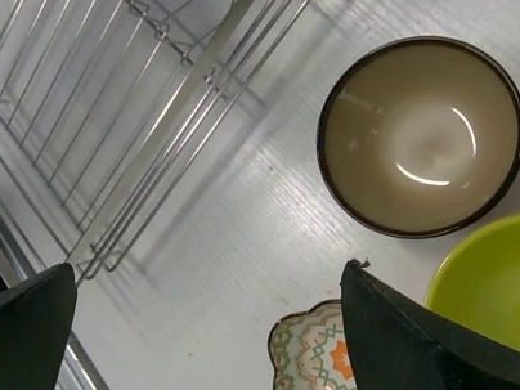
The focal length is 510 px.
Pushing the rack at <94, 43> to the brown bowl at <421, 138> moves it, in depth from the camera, closer
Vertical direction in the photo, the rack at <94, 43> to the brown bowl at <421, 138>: down.
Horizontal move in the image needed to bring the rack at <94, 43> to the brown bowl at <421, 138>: right.
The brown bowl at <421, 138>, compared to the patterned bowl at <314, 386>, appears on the right side in the image.
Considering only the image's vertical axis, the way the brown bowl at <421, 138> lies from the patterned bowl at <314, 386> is up.
